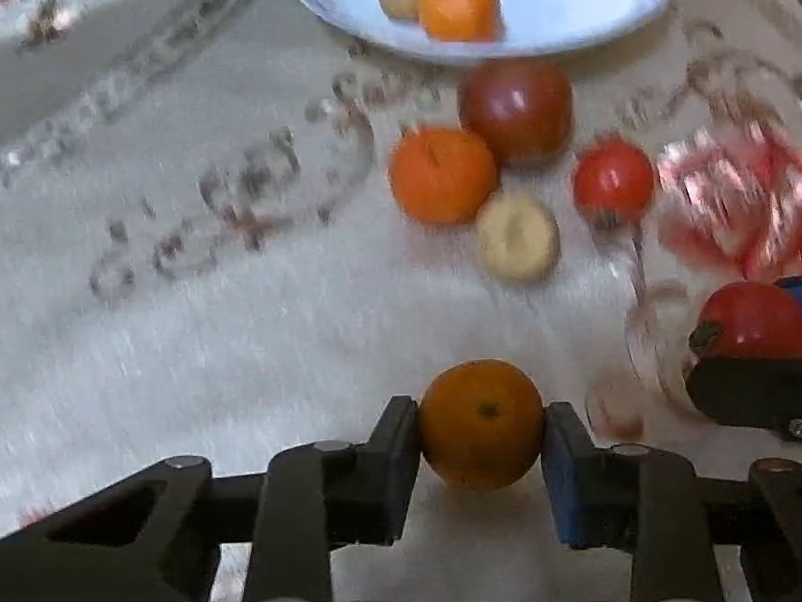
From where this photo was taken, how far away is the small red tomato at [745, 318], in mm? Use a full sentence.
Measured from the camera, the small red tomato at [745, 318] is 161 mm away.
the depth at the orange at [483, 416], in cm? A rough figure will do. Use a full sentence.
The orange at [483, 416] sits 14 cm from the camera.
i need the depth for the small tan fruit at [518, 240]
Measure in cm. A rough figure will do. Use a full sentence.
From the lens, the small tan fruit at [518, 240] is about 21 cm away.
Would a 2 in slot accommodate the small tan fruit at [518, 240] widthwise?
yes
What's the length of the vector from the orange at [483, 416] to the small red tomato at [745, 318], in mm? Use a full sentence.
The distance from the orange at [483, 416] to the small red tomato at [745, 318] is 71 mm.
